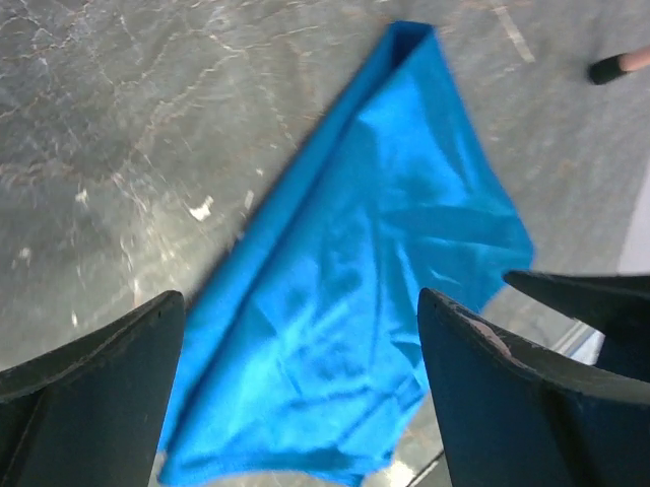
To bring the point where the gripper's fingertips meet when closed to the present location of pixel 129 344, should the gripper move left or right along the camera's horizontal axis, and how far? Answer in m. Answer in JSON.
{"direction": "left", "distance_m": 0.037}

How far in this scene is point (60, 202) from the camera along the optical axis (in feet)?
0.471

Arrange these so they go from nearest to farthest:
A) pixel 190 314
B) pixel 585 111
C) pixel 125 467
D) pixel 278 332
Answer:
pixel 125 467, pixel 190 314, pixel 278 332, pixel 585 111

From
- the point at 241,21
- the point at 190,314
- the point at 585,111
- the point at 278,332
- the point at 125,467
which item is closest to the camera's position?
the point at 125,467

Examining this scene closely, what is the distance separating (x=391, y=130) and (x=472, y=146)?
0.077 m

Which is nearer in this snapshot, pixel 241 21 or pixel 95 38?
pixel 95 38

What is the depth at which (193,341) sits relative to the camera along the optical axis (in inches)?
7.42

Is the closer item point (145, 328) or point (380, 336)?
point (145, 328)

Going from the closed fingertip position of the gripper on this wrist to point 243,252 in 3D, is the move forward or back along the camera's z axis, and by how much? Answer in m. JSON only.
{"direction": "forward", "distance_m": 0.047}

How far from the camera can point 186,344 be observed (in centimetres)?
18.7

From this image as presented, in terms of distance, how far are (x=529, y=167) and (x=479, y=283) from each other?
0.333 ft

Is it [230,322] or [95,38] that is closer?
[95,38]

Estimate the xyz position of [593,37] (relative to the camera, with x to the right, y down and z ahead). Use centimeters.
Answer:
(21.2, -16.3, 35.5)

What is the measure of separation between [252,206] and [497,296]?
0.288 m

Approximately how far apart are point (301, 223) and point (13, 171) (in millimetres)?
116

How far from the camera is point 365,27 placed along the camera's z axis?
202mm

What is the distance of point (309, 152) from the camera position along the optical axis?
20.3 centimetres

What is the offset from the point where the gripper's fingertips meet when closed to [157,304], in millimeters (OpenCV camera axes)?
(-40, -1, -22)

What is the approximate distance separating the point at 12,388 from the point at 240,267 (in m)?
0.127

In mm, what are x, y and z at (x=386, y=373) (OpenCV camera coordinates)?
(44, 95, 320)

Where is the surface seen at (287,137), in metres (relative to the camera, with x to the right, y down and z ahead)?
(-0.017, -0.047, 0.195)

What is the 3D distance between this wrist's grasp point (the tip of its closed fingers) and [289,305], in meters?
0.066

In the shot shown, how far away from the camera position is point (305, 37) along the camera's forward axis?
184 millimetres

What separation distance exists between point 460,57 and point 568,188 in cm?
23.9

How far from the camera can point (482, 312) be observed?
1.293 ft

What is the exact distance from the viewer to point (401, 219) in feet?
0.870

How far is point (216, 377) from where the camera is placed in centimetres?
19.8
